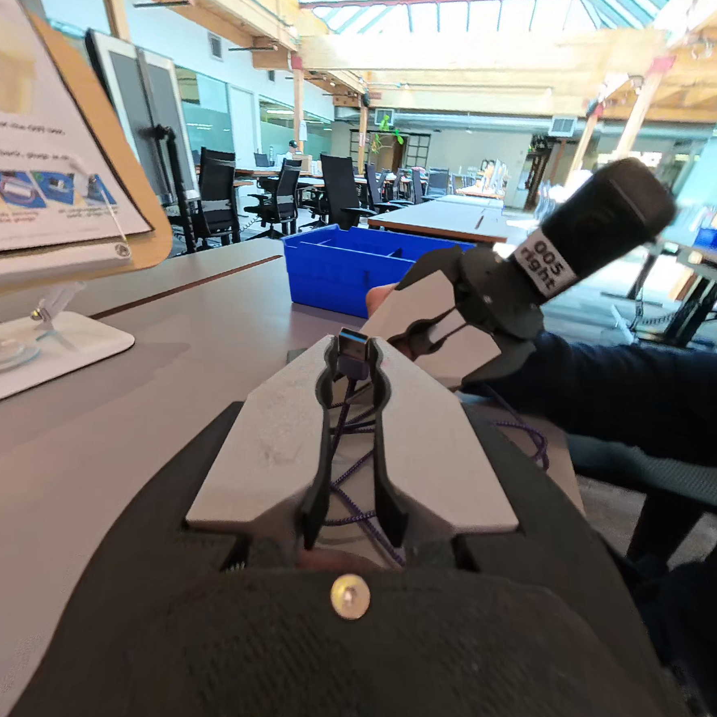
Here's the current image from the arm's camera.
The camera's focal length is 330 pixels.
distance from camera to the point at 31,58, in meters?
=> 0.294 m, roughly.
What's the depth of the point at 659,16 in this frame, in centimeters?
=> Around 460.7 cm.
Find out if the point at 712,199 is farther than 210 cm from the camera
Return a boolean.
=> true
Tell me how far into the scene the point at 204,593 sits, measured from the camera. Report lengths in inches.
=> 1.9 in or so.
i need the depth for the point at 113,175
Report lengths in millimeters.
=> 332 mm from the camera.
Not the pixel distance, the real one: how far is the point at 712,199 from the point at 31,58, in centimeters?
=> Around 619.0 cm.
